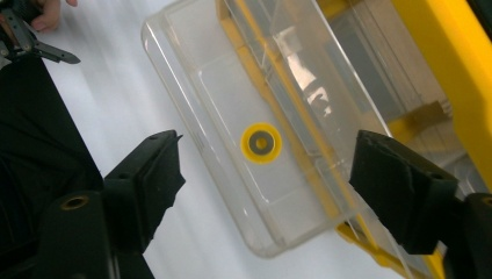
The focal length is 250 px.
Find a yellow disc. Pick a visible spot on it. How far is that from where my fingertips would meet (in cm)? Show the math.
Where the fingertips would meet: pixel (265, 154), depth ≈ 11.2 cm
Yellow disc: pixel (261, 138), depth ≈ 40.0 cm
Forward = object depth - fingertip depth = 40.0 - 11.2 = 28.8 cm
Right of the fingertips ≈ 1.7 cm
Down from the fingertips ≈ -0.7 cm
Distance = sqrt(forward^2 + right^2 + down^2) = sqrt(28.8^2 + 1.7^2 + (-0.7)^2) = 28.9 cm
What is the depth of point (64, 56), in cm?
29.6
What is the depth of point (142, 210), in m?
0.072
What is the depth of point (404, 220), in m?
0.074
